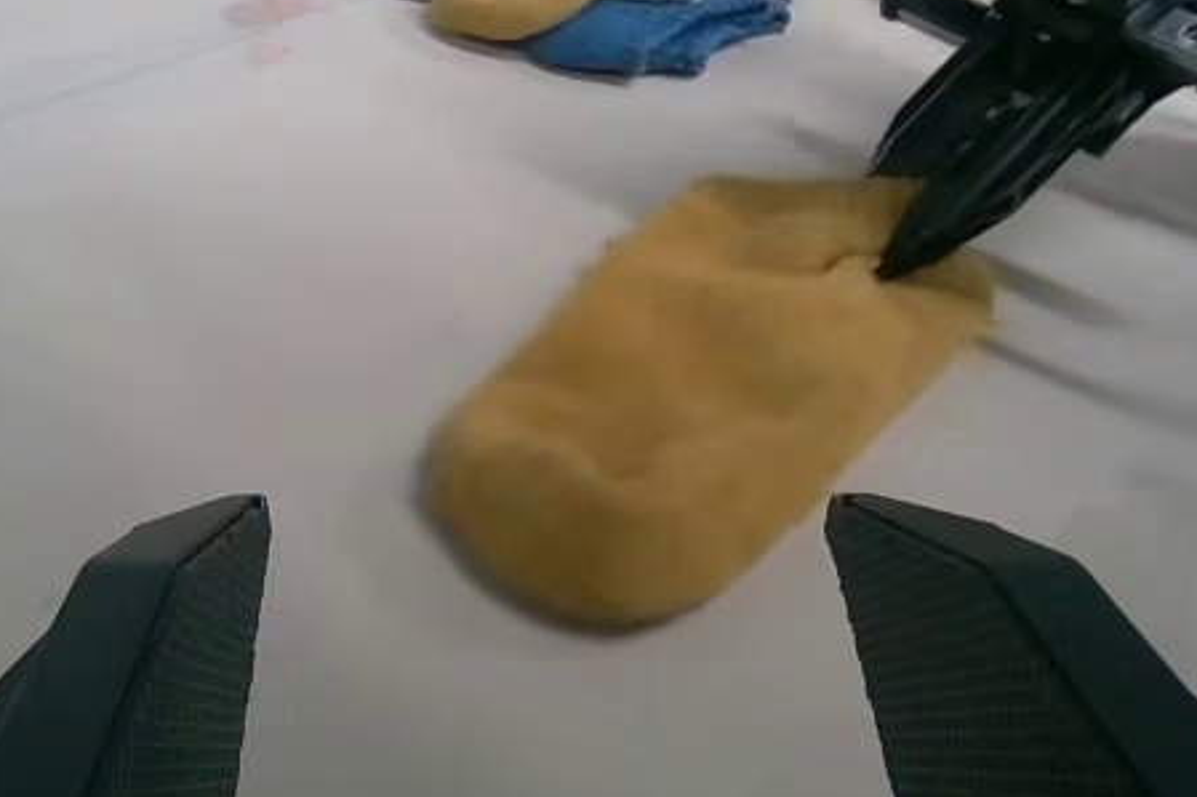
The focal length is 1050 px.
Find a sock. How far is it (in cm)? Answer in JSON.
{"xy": [622, 35], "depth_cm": 36.0}
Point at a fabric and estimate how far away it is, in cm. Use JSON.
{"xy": [723, 366], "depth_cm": 22.3}
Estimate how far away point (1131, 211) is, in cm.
29.9
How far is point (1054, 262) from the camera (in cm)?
27.8
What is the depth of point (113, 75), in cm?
36.0
